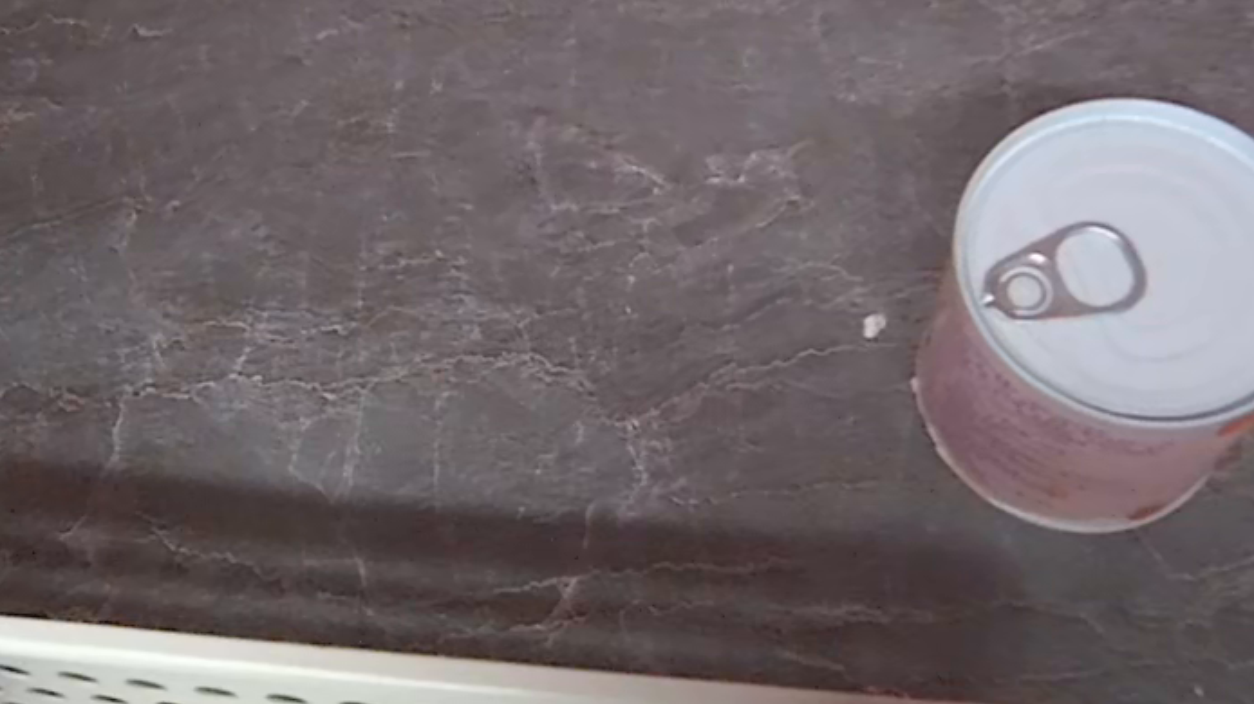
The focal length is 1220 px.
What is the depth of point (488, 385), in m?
0.337
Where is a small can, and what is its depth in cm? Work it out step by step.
Pixel: (1144, 287)
Edge pixels: (969, 180), (1242, 431)
Apparent size = √((1242 - 969)² + (431 - 180)²) = 371 px
Physical size ≈ 7.4 cm
Distance from the camera = focal length · physical size / apparent size = 1220 · 7.4 / 371 = 24.3 cm
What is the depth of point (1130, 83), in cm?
34.9
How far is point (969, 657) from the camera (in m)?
0.288
